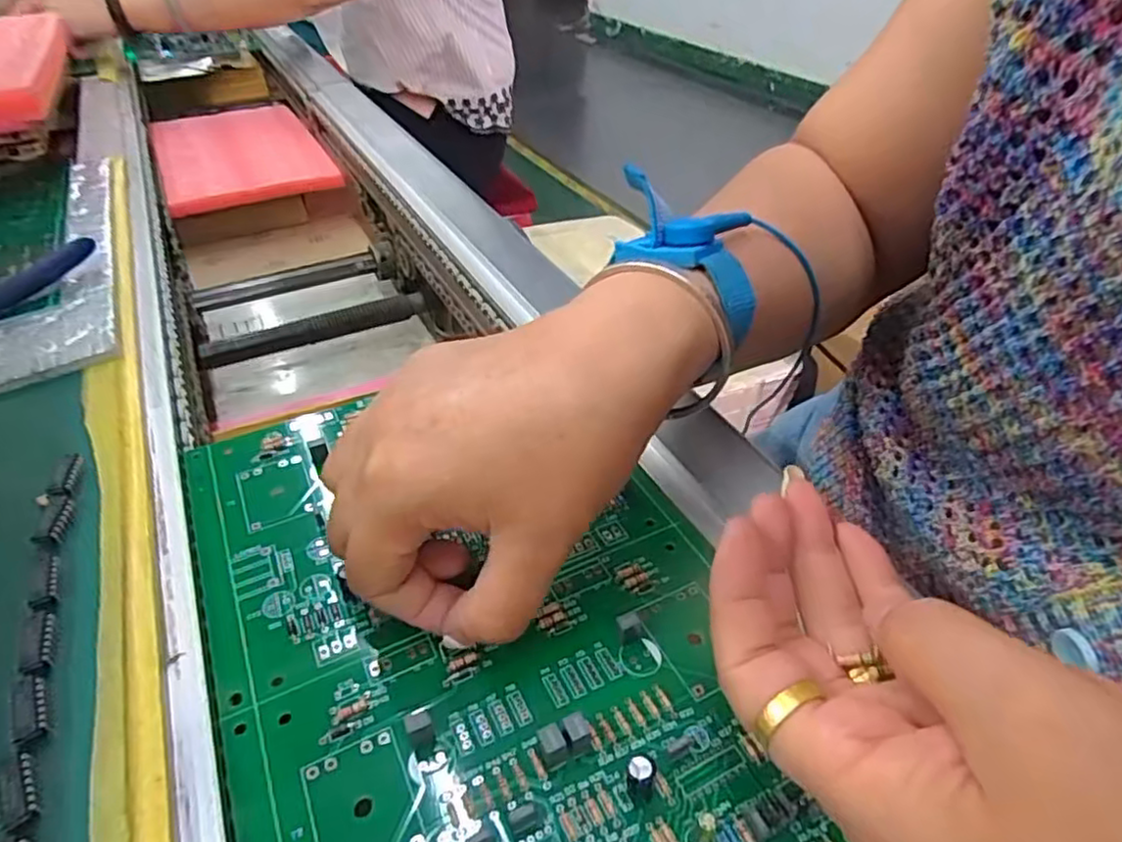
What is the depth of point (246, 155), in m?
0.726
